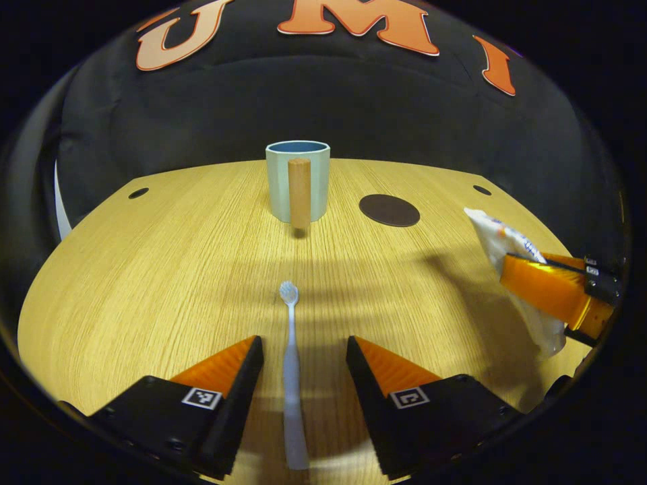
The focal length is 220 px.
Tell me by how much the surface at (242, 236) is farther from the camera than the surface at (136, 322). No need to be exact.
119 mm.
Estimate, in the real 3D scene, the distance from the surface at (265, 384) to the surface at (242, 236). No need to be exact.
201 mm.
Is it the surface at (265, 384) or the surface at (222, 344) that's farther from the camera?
The surface at (222, 344).
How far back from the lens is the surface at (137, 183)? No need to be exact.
426 mm.
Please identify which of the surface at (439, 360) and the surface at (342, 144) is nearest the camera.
The surface at (439, 360).
